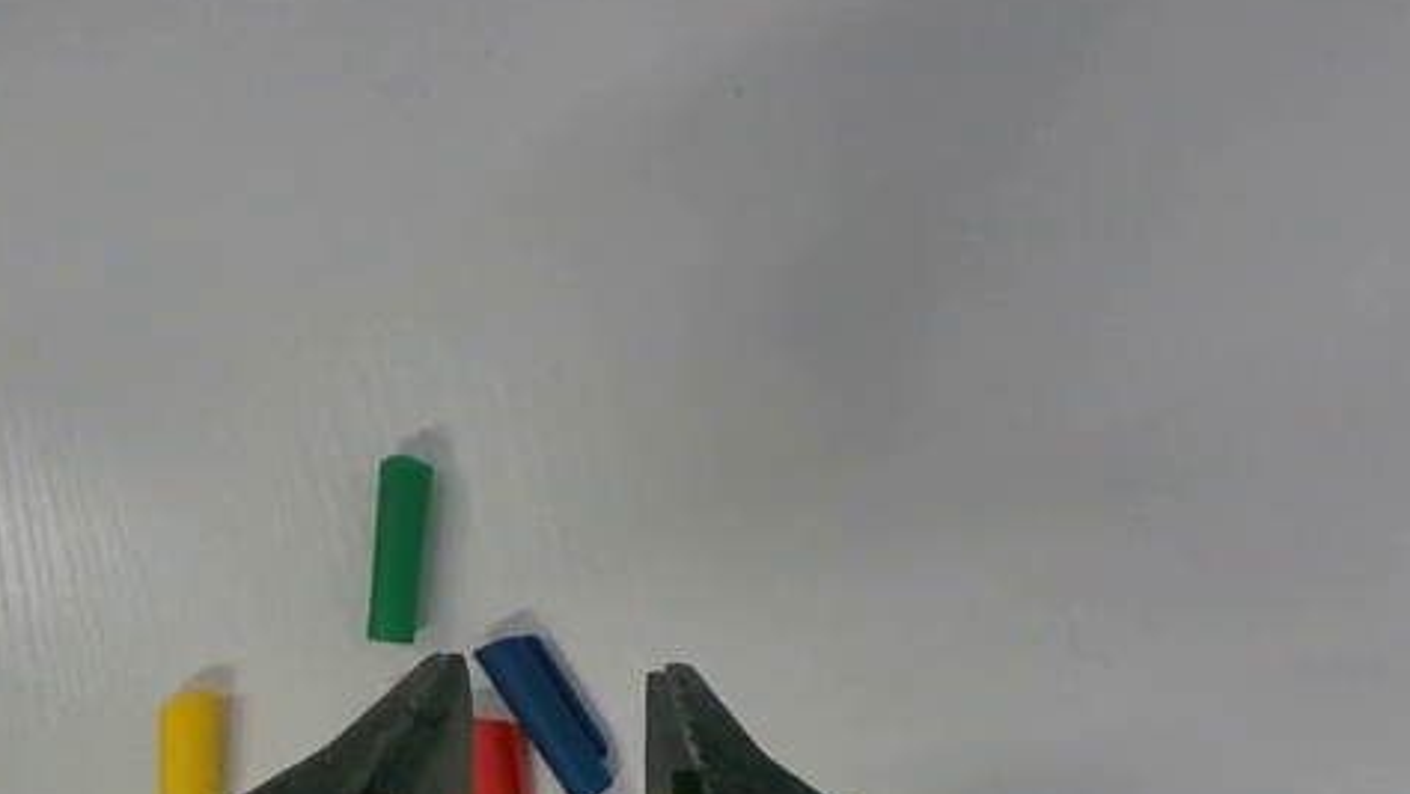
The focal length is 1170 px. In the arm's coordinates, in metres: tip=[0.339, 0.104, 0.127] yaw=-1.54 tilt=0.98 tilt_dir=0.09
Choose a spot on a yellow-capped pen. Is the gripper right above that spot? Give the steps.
Yellow-capped pen: at (194, 715)
Where the gripper would land: (632, 666)
Offset right in the picture ≈ -0.099 m
Offset up in the picture ≈ -0.012 m
Picture right, in the arm's axes = (cos(yaw), sin(yaw)) = (cos(-1.54), sin(-1.54)) = (0.031, -1.000)
Picture up, in the arm's axes = (-sin(yaw), cos(yaw)) = (1.000, 0.031)
Move = offset right × picture right + offset up × picture up = -0.099 × (0.031, -1.000) + (-0.012) × (1.000, 0.031) = (-0.015, 0.099) m
Goal = tip + move = (0.339, 0.104) + (-0.015, 0.099) = (0.324, 0.203) m
Length of the move = √((-0.015)² + 0.099²) = 0.100 m
Lined up (within 0.02 m)? 0.100 ≥ 0.02, so no
